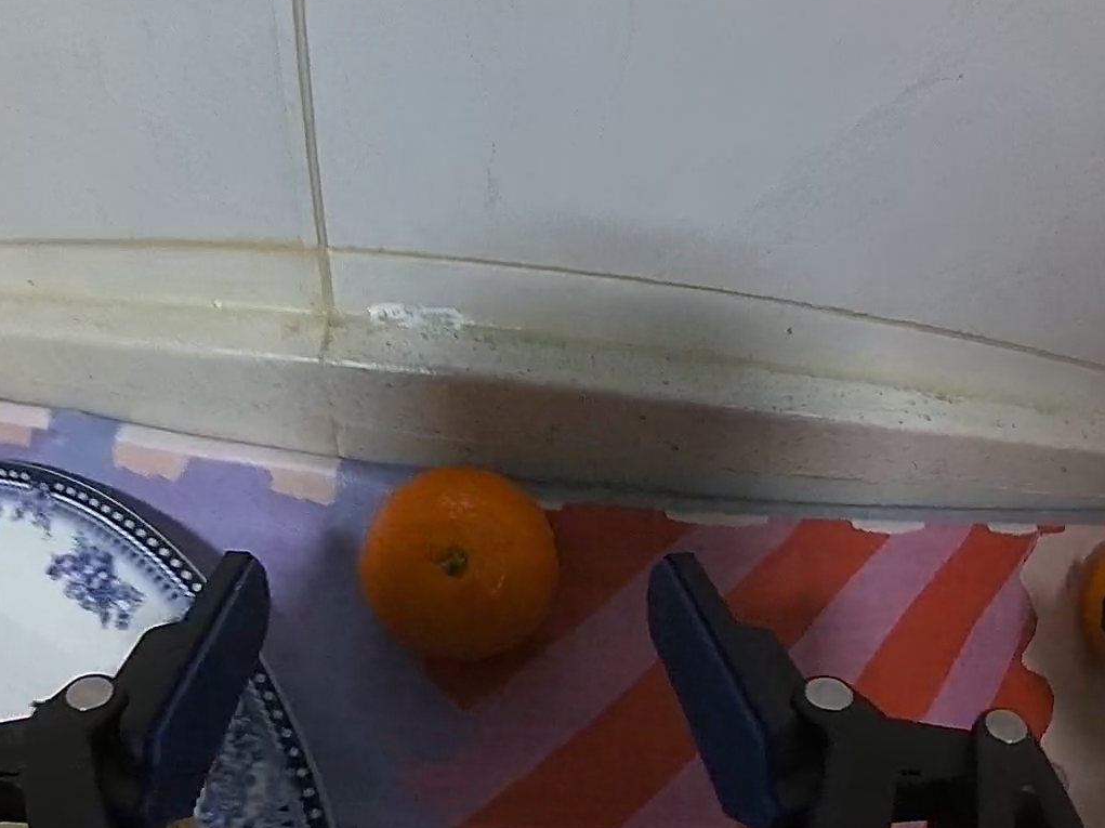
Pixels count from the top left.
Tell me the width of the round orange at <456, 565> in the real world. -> 40 millimeters
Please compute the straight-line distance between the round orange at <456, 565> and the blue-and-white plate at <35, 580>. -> 108 millimeters
